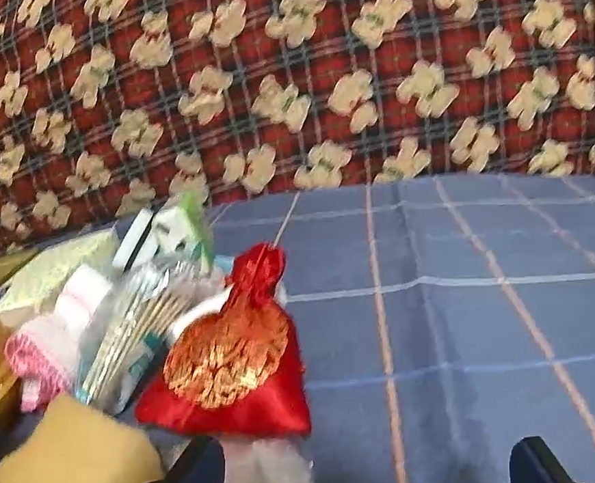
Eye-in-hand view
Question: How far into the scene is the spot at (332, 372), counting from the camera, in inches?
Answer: 8.2 inches

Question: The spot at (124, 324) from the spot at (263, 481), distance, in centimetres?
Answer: 11.7 centimetres

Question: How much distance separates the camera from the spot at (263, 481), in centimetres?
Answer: 12.7 centimetres

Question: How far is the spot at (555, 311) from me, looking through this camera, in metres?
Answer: 0.221 metres

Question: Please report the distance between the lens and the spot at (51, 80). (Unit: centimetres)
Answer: 50.1 centimetres

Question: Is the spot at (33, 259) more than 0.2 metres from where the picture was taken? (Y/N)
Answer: Y

